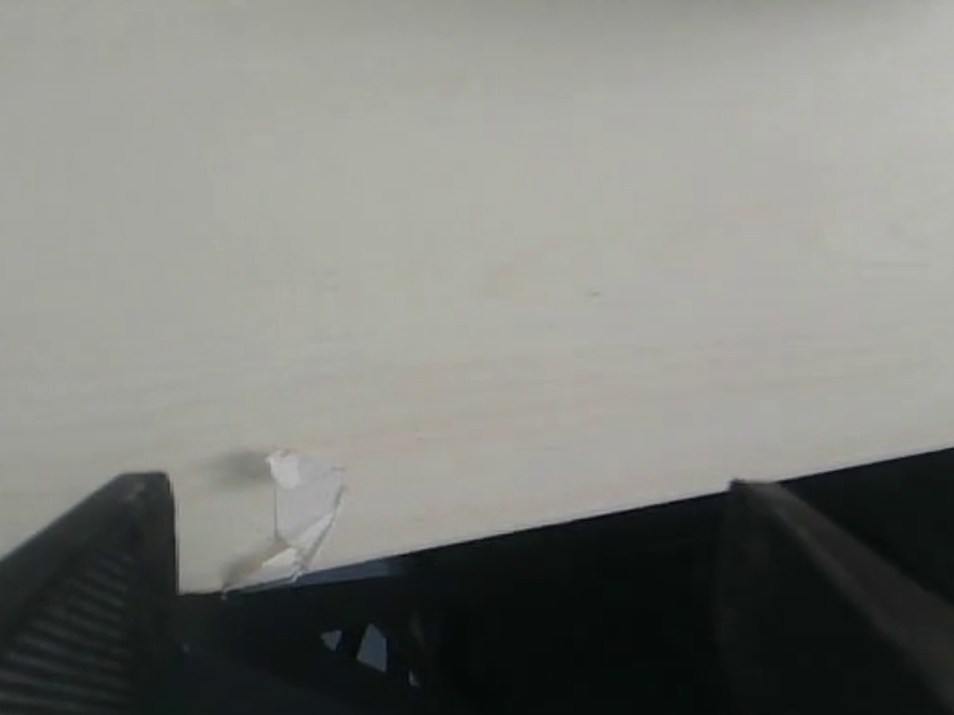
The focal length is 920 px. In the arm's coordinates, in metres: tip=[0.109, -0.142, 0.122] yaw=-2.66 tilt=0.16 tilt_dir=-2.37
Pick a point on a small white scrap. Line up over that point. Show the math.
Small white scrap: at (295, 518)
Going straight down, the gripper lands at: (383, 265)
Error right in the image: about -0.026 m
Error up in the image: about -0.072 m
Image right, in the arm's axes = (cos(yaw), sin(yaw)) = (cos(-2.66), sin(-2.66)) = (-0.886, -0.463)
Image up, in the arm's axes = (-sin(yaw), cos(yaw)) = (0.463, -0.886)
Move = error right * image right + error up * image up = -0.026 * (-0.886, -0.463) + (-0.072) * (0.463, -0.886) = (-0.010, 0.076) m
New position = tip + move = (0.109, -0.142) + (-0.010, 0.076) = (0.099, -0.066) m
Distance to move = sqrt((-0.010)^2 + 0.076^2) = 0.077 m
Lined up to begin with (within 0.02 m)? 0.077 >= 0.02, so no
